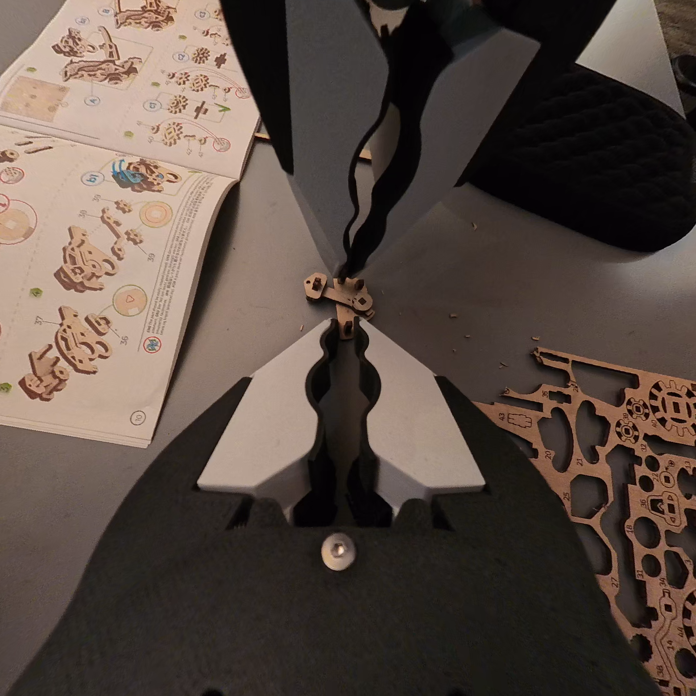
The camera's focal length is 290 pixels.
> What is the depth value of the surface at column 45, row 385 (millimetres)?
129 mm or so.
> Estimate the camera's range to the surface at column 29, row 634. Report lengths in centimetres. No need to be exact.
That's 11 cm.
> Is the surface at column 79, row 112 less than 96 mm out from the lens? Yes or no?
No
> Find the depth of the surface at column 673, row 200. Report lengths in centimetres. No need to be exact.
Approximately 18 cm.
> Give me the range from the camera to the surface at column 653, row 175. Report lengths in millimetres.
I'd estimate 188 mm.
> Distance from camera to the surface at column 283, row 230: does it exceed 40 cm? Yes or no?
No
